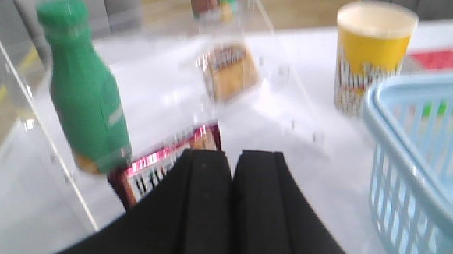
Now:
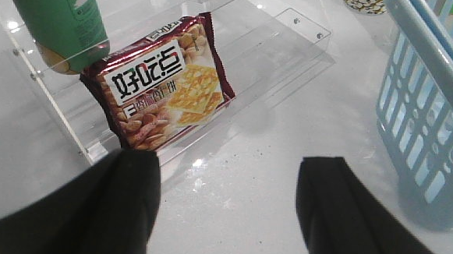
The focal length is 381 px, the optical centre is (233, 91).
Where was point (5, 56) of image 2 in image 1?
[36, 160]
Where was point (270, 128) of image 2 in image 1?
hidden
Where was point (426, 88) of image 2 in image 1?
[403, 187]
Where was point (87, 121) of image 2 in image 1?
[105, 220]
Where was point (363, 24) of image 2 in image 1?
[353, 126]
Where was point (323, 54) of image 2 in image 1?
[319, 153]
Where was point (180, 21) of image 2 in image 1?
[192, 127]
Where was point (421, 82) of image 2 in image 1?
[398, 182]
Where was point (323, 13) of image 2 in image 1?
[317, 118]
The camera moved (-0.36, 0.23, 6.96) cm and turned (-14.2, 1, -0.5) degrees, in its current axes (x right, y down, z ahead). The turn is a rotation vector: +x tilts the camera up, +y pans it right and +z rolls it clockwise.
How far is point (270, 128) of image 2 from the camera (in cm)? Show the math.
In image 1: hidden, so can't triangulate
Depth ≈ 45.4 cm
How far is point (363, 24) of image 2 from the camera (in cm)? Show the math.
In image 1: (353, 126)
Lens distortion: small
With the camera's turn undone = (353, 126) rotated by (14.2, -1, 0.5) degrees = (347, 32)
Disparity in x = 347 - 363 = -16 px
Pixels from centre = 347 - 233 = 114 px
Depth = (focal length × move right - pixels from centre × move ahead) / disparity = (381 × (-0.36) - 114 × 6.96) / (-16) = (-137.16 - 793.44) / (-16) = -930.6 / (-16) = 58.2 cm
